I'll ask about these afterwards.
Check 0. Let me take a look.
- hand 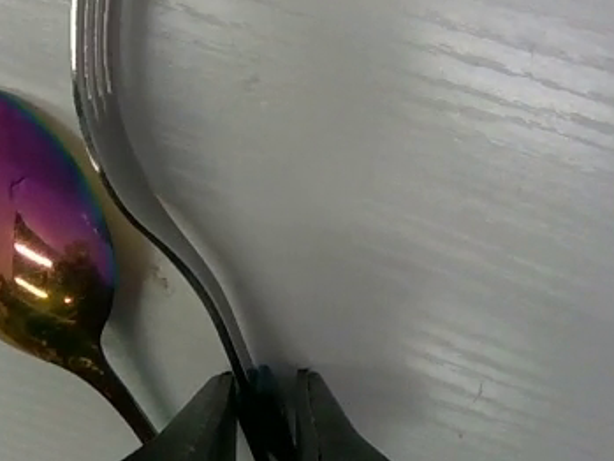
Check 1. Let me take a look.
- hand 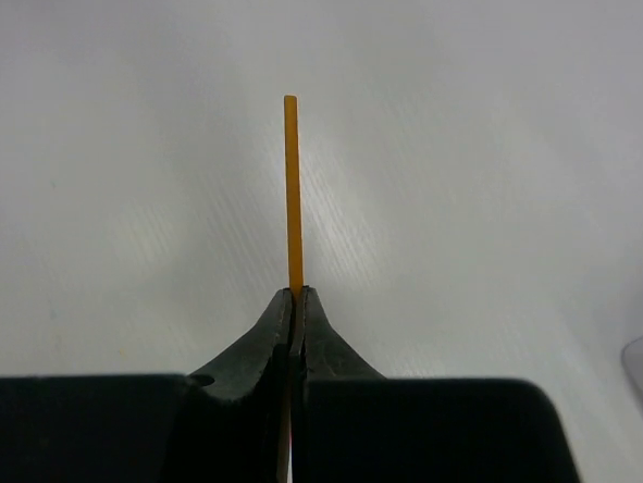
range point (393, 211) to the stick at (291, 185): 63 millimeters
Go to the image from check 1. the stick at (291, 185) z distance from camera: 261 millimeters
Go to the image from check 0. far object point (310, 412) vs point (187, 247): point (187, 247)
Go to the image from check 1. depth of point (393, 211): 257 millimeters
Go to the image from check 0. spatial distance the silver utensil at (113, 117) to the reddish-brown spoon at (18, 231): 28 millimeters
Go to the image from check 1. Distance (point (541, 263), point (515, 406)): 243 millimeters
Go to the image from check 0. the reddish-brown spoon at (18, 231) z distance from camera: 131 millimeters
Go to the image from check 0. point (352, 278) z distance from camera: 142 millimeters
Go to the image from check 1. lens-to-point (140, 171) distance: 268 millimeters
